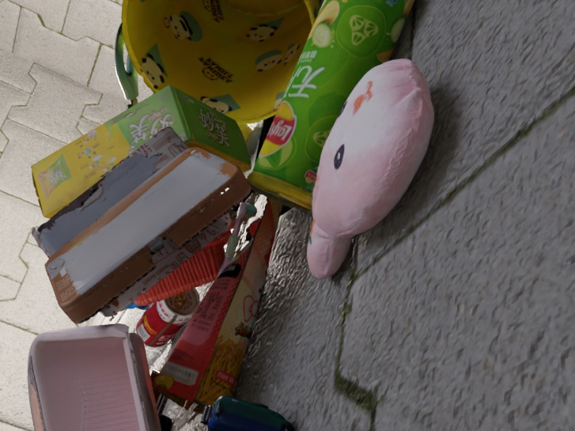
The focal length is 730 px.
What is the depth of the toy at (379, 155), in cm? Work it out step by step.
Edge pixels: (416, 66), (312, 276)
Physical span ≈ 15.9 cm
Span in pixels = √((416 - 312)² + (276 - 66)²) = 234 px
Distance from the camera = focal length × physical span / span in pixels = 730 × 15.9 / 234 = 49.6 cm
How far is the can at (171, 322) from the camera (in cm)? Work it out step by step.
Edge pixels: (194, 289), (143, 341)
Physical span ≈ 9.9 cm
Span in pixels = √((194 - 143)² + (341 - 289)²) = 73 px
Distance from the camera = focal length × physical span / span in pixels = 730 × 9.9 / 73 = 99.0 cm
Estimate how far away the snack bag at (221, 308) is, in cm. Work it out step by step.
Edge pixels: (281, 206), (158, 392)
Physical span ≈ 20.6 cm
Span in pixels = √((281 - 158)² + (392 - 206)²) = 223 px
Distance from the camera = focal length × physical span / span in pixels = 730 × 20.6 / 223 = 67.4 cm
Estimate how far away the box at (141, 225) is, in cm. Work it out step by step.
Edge pixels: (59, 306), (240, 169)
Physical span ≈ 21.2 cm
Span in pixels = √((240 - 59)² + (306 - 169)²) = 227 px
Distance from the camera = focal length × physical span / span in pixels = 730 × 21.2 / 227 = 68.2 cm
